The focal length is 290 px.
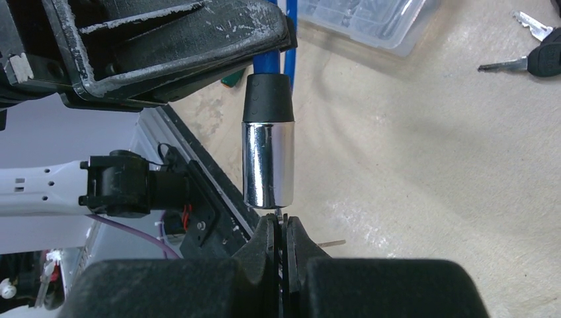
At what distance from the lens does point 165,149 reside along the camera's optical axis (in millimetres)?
559

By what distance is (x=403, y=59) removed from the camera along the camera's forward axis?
0.267m

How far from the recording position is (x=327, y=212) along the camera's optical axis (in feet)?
1.003

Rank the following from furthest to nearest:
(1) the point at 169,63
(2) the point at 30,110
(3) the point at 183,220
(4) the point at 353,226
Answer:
1. (2) the point at 30,110
2. (3) the point at 183,220
3. (4) the point at 353,226
4. (1) the point at 169,63

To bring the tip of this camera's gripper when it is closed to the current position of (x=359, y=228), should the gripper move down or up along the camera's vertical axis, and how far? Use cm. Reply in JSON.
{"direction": "down", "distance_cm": 3.8}

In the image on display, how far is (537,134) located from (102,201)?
0.445 m

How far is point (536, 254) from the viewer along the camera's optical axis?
0.191 m

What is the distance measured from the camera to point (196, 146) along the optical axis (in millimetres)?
497

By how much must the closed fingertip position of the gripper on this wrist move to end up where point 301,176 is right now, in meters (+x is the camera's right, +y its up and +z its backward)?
(0.020, 0.010, -0.186)

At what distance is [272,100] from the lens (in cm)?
11.9

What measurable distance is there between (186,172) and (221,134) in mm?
98

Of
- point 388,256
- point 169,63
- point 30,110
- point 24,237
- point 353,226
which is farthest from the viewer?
point 24,237

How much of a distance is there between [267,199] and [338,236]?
7.49 inches

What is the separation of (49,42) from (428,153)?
255 mm

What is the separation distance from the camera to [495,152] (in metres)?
0.212

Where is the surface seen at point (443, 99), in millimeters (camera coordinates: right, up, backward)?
(133, 53, -240)

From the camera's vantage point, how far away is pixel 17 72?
9.9cm

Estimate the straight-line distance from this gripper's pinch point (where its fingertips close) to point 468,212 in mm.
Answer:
161

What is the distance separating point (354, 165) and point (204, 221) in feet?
0.854

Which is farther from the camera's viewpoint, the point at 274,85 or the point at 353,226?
the point at 353,226

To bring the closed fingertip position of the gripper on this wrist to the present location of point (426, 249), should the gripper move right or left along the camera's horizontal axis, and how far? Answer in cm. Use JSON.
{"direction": "right", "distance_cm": 11.9}

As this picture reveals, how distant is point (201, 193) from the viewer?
449 mm

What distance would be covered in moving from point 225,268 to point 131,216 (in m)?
0.428

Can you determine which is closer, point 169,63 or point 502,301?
point 169,63

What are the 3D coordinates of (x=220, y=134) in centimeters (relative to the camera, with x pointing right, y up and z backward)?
(-10.3, 4.4, -45.3)

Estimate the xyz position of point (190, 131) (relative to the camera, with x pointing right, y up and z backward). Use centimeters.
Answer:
(-17.2, 5.7, -51.7)

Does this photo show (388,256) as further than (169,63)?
Yes
